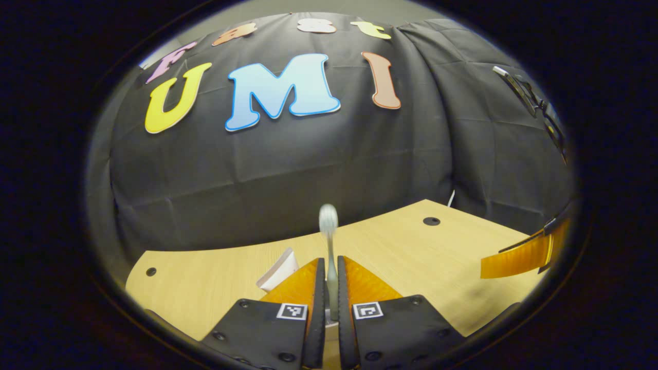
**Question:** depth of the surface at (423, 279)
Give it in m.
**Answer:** It's 0.245 meters away.

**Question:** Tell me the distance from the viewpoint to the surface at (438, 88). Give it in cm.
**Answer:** Estimated at 57.2 centimeters.

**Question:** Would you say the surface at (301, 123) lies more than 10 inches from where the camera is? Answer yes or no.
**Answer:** yes

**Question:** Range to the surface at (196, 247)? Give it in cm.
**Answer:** Estimated at 45.0 centimeters.

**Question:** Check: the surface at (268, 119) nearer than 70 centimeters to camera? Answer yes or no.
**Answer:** yes

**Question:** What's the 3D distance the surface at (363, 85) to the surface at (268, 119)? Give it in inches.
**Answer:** About 15.1 inches, straight-line.

